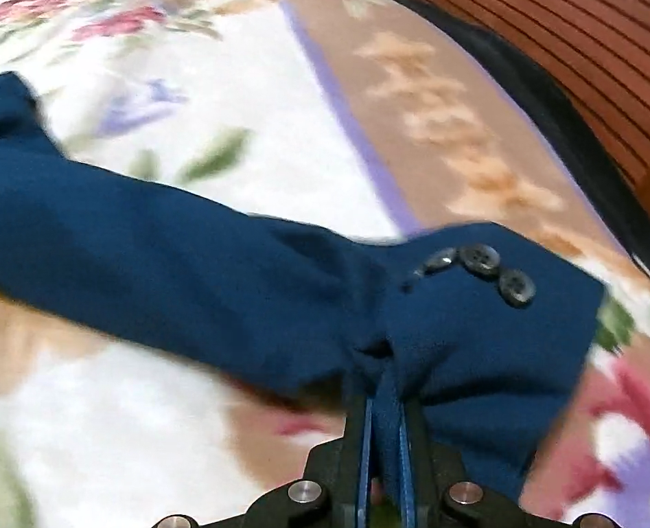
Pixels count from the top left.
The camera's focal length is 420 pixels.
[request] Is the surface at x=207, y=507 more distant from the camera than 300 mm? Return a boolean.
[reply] false
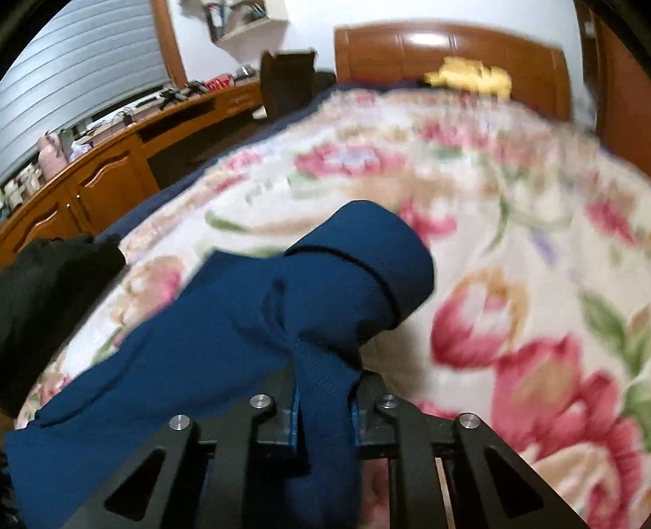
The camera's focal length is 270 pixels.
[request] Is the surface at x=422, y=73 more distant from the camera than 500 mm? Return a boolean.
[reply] true
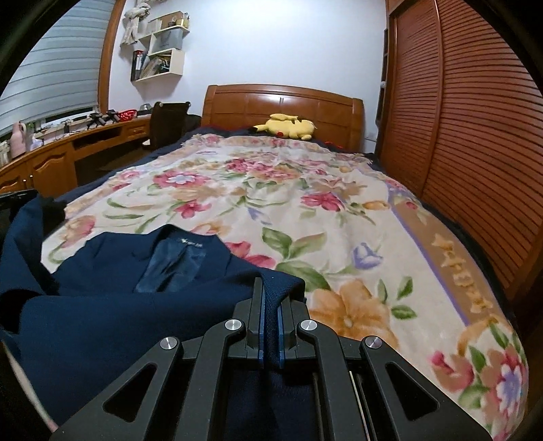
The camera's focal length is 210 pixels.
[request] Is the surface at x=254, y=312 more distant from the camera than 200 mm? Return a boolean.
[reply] false
